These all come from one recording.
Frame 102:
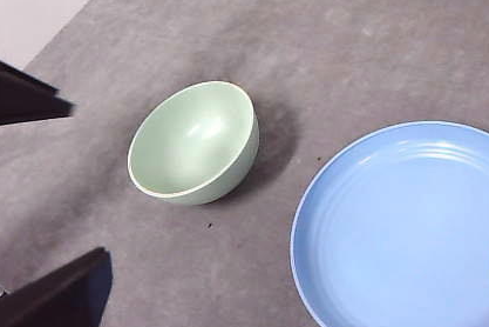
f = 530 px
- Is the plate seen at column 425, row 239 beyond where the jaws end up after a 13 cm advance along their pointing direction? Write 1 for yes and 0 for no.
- 1
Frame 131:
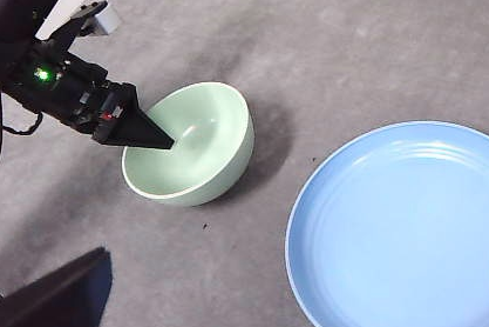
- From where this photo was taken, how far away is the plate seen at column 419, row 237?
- ~41.6 cm.
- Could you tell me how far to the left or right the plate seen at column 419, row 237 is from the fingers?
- Right by 8.9 cm.
